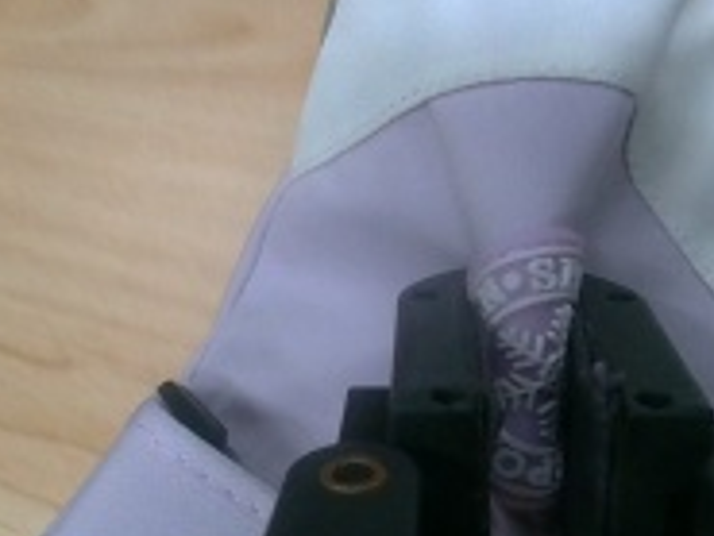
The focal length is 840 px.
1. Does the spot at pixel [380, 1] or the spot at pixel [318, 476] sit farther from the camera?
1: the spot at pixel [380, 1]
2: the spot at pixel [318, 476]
1
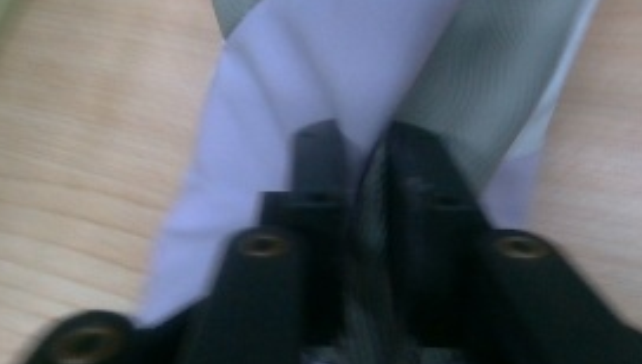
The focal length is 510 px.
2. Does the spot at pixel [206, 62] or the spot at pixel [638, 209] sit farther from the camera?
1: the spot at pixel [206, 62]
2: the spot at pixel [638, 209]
1
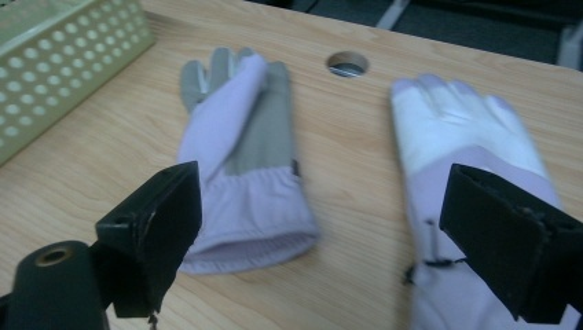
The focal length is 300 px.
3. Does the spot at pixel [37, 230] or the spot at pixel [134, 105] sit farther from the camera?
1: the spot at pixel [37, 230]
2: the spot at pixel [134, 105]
2
